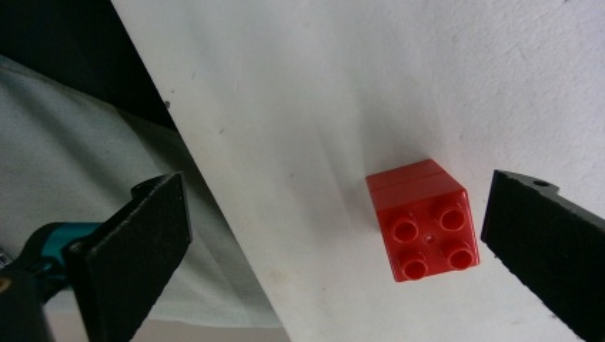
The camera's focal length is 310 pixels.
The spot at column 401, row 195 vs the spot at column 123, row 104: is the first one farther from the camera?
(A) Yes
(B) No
B
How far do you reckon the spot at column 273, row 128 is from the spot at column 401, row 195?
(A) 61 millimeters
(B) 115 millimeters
A
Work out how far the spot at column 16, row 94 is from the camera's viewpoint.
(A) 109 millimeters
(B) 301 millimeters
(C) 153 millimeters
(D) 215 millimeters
D
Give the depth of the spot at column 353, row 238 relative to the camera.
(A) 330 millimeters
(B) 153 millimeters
B
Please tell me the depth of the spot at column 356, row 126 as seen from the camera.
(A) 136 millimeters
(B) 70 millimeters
A
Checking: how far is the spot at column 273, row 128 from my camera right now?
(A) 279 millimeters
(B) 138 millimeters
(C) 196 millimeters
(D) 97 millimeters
B
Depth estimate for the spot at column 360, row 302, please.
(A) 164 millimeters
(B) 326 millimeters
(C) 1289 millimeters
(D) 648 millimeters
A
